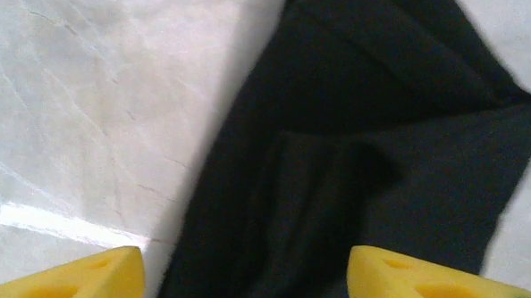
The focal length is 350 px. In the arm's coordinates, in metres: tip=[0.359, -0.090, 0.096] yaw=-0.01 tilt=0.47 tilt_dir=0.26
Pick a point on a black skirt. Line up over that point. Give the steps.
Black skirt: at (378, 128)
Where the gripper would land: (169, 159)
Error right in the image ~ 0.124 m
Error up in the image ~ -0.003 m
Image right, in the arm's axes = (cos(yaw), sin(yaw)) = (cos(-0.01), sin(-0.01)) = (1.000, -0.010)
Image up, in the arm's axes = (-sin(yaw), cos(yaw)) = (0.010, 1.000)
Move = error right * image right + error up * image up = 0.124 * (1.000, -0.010) + (-0.003) * (0.010, 1.000) = (0.124, -0.004) m
Goal = tip + move = (0.359, -0.090) + (0.124, -0.004) = (0.483, -0.094) m
Length of the move = sqrt(0.124**2 + (-0.004)**2) = 0.124 m
Lined up already (within 0.02 m)? 0.124 >= 0.02, so no
